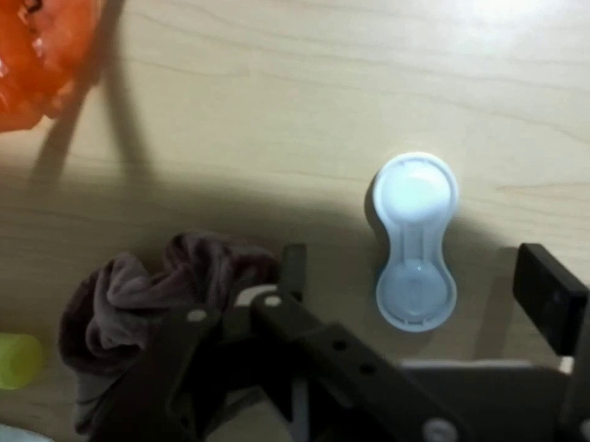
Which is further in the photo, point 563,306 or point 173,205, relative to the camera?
point 173,205

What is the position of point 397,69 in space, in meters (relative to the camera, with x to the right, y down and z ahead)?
(0.037, -0.055, 0.161)

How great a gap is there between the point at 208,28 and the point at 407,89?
0.252 ft

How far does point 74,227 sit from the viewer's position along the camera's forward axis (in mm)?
197

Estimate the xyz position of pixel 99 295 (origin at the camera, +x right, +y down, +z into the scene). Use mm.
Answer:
(-68, 26, 164)

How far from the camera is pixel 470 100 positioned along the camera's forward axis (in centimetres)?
15.9

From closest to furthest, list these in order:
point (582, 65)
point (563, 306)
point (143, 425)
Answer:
1. point (143, 425)
2. point (563, 306)
3. point (582, 65)

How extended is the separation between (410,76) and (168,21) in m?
0.092

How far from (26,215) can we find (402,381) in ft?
0.592

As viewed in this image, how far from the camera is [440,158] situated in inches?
6.51

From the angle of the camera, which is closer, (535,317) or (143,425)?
(143,425)

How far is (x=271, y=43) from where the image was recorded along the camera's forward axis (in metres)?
0.167

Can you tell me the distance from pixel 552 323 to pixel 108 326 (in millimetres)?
145

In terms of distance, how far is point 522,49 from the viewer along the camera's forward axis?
152 millimetres

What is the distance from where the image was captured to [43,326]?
0.689 feet

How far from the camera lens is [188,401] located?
0.287 ft

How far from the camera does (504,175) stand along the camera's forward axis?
0.533 feet

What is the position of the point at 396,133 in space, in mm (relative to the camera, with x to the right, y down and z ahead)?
(38, -33, 166)

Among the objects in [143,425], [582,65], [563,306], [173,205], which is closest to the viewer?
[143,425]

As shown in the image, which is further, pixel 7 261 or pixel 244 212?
pixel 7 261

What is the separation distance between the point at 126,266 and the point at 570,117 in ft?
0.558

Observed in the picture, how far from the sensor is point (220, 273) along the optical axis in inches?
6.40

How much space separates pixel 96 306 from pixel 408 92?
5.31 inches
